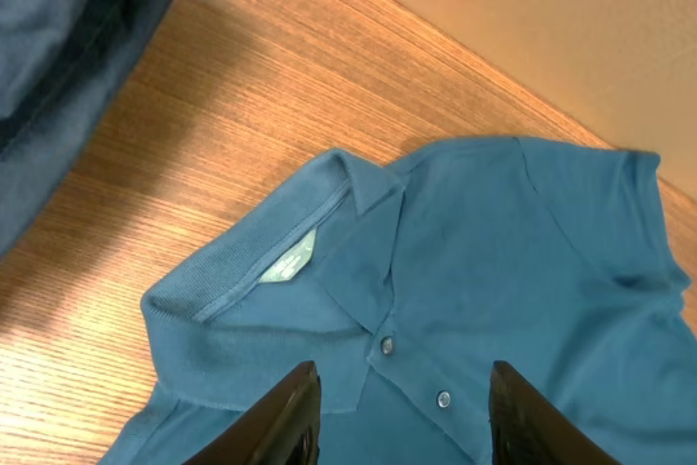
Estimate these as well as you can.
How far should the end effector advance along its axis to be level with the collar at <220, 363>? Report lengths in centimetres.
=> Around 12 cm forward.
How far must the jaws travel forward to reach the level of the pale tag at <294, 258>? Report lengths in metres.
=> About 0.17 m.
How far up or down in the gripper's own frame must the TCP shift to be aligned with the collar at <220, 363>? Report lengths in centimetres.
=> In the end effector's frame, the vertical correction needed to align with the collar at <220, 363> is 10 cm down.
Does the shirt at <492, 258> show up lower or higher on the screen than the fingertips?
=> In the 2D image, the shirt at <492, 258> appears higher than the fingertips.
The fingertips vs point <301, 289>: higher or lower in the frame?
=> In the frame, the fingertips appear lower than point <301, 289>.
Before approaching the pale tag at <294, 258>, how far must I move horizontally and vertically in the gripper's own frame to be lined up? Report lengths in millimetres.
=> It's 75 mm to the left and 67 mm down.
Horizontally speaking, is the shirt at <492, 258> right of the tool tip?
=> yes
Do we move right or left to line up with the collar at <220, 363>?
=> I'd say left.
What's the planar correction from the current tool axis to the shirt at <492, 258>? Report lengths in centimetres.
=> The in-plane displacement from the gripper axis to the shirt at <492, 258> amounts to 7 cm to the right and 10 cm down.
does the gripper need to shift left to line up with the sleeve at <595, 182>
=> no
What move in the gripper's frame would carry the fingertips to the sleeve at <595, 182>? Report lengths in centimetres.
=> The hand-frame displacement from the fingertips to the sleeve at <595, 182> is 19 cm to the right, 7 cm down and 34 cm forward.
